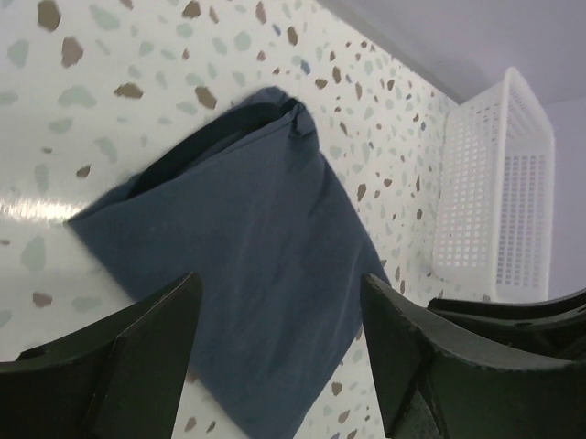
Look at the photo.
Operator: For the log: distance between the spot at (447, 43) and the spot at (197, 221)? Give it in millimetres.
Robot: Somewhere around 424 millimetres.
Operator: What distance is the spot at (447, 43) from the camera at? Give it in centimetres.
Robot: Around 48.0 centimetres.
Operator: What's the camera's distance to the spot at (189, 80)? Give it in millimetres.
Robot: Roughly 287 millimetres from the viewpoint.
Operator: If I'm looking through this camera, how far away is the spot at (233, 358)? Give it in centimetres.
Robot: That's 29.4 centimetres.
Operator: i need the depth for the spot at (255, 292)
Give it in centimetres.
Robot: Maybe 31.1 centimetres.
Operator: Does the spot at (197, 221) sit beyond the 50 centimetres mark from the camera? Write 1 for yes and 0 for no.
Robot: 0
